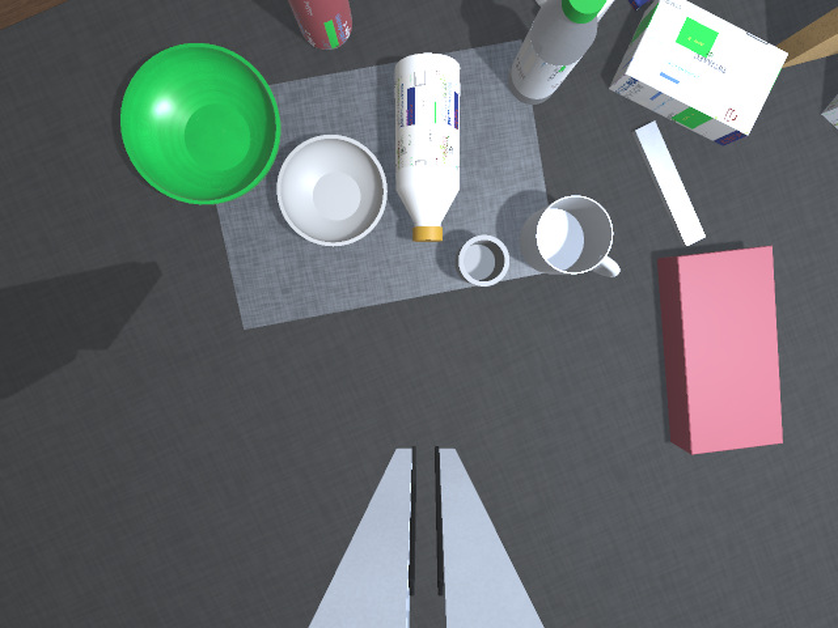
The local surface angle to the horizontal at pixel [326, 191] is 0°.
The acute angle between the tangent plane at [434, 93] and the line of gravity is 82°.
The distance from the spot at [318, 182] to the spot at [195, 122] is 14 cm.
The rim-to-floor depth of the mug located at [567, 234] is 6 cm.
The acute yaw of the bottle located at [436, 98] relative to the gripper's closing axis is 90°.
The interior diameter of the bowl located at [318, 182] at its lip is 10 cm.
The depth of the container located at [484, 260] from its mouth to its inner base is 4 cm.
